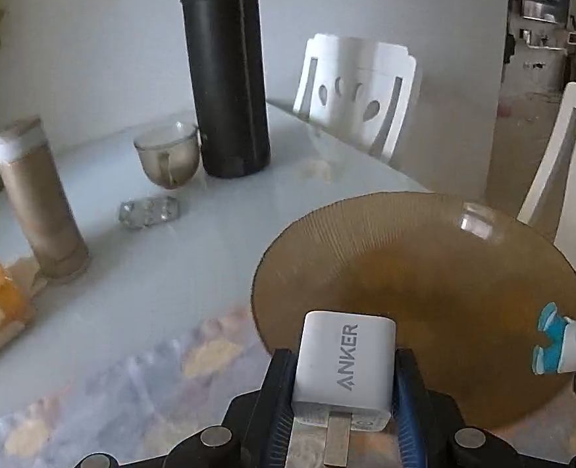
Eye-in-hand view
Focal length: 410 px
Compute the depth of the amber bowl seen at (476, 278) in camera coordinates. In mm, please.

354 mm.

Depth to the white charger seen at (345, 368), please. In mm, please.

103 mm.

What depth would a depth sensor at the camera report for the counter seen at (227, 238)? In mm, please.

484 mm.

